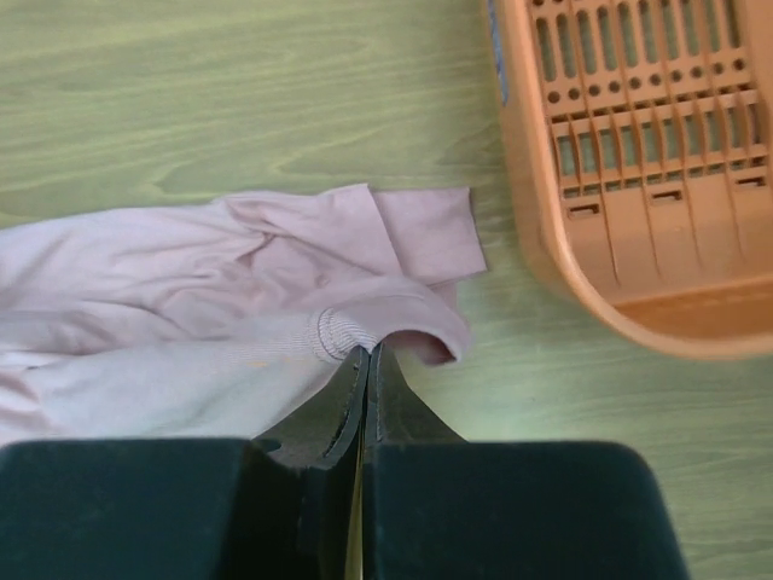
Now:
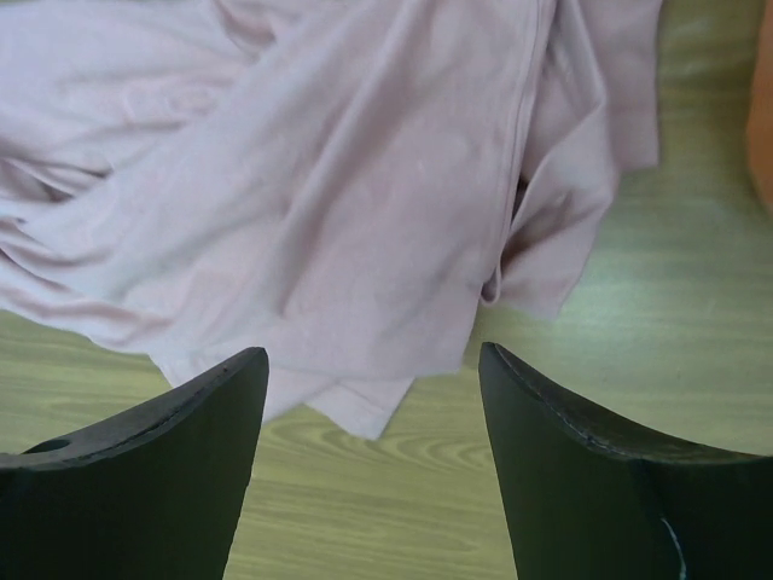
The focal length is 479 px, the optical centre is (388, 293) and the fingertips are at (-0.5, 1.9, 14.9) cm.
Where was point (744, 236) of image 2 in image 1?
[540, 305]
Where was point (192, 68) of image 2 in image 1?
[209, 242]
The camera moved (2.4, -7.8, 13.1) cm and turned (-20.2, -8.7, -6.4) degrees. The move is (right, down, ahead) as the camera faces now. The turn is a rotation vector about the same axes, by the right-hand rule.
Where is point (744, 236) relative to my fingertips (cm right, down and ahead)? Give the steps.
Same point in image 1: (540, 305)
Lens distortion: small
Without the rotation = (540, 305) rotated by (20.2, 8.7, 6.4) degrees = (643, 149)
Disparity in x = 643 - 744 = -101 px
Pixels from centre = 643 - 388 = 255 px
Depth = (focal length * move right - pixels from centre * move ahead) / disparity = (479 * 2.4 - 255 * 13.1) / (-101) = (1149.6 - 3340.5) / (-101) = -2190.9 / (-101) = 21.7 cm
Right of the camera: about 16.4 cm
Down from the camera: about -2.6 cm
Offset = (right, down, depth) - fingertips = (16.4, -2.6, 21.7) - (-0.5, 1.9, 14.9) = (16.9, -4.5, 6.8) cm
Between the fingers? no
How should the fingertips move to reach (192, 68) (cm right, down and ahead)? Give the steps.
Same point in image 1: (209, 242)
Lens distortion: small
Without the rotation = (209, 242) rotated by (20.2, 8.7, 6.4) degrees = (290, 45)
Disparity in x = 290 - 192 = 98 px
Pixels from centre = 290 - 388 = -98 px
Depth = (focal length * move right - pixels from centre * move ahead) / disparity = (479 * 2.4 - (-98) * 13.1) / 98 = (1149.6 - (-1283.8)) / 98 = 2433.4 / 98 = 24.8 cm
Right of the camera: about -10.3 cm
Down from the camera: about -11.8 cm
Offset = (right, down, depth) - fingertips = (-10.3, -11.8, 24.8) - (-0.5, 1.9, 14.9) = (-9.8, -13.7, 9.9) cm
Between the fingers? no
